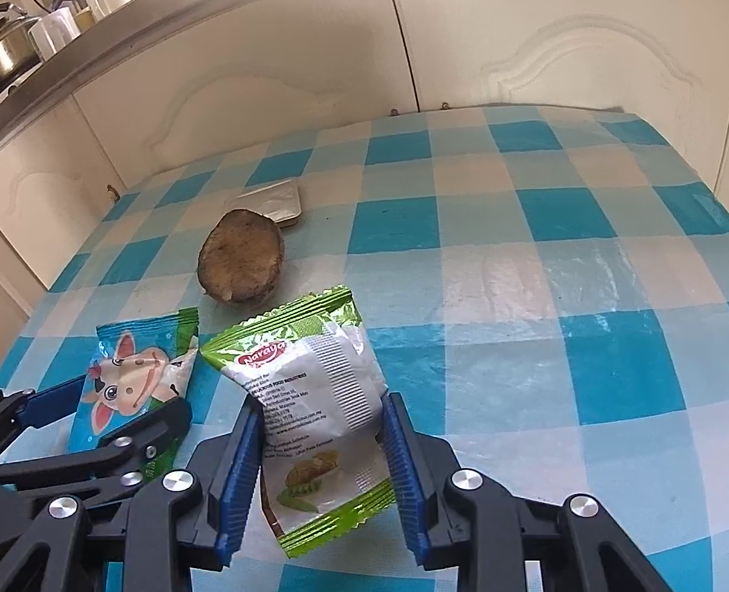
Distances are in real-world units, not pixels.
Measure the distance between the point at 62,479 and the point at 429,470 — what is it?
11.7 centimetres

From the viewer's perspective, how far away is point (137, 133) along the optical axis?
15.92 inches

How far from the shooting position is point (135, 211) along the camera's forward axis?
1.218 ft

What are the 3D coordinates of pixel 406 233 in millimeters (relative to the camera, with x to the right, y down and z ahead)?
(26, -38, 239)

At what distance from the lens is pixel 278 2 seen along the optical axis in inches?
11.50

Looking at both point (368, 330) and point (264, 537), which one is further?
point (368, 330)

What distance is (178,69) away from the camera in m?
0.345

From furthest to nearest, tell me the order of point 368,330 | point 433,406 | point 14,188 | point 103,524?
point 14,188, point 368,330, point 433,406, point 103,524

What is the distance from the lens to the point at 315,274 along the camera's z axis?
230 millimetres

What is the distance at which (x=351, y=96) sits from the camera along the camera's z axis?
1.205 ft

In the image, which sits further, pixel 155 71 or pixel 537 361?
pixel 155 71

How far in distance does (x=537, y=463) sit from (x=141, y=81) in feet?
1.621

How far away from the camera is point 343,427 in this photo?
11.3 cm

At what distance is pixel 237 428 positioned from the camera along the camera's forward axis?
9.5cm

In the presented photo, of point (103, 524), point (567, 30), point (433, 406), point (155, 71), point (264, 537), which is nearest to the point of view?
point (103, 524)

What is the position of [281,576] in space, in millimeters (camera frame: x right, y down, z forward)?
(-28, 103, 117)

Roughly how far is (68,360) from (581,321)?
0.324m

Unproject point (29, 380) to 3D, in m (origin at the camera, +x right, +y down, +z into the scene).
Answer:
(-0.259, 0.065, 0.221)

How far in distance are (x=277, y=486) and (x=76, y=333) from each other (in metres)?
0.242

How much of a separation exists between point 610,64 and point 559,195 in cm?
21.3

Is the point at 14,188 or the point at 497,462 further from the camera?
the point at 14,188

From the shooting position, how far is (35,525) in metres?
0.047

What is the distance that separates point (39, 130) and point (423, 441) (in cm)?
62.6
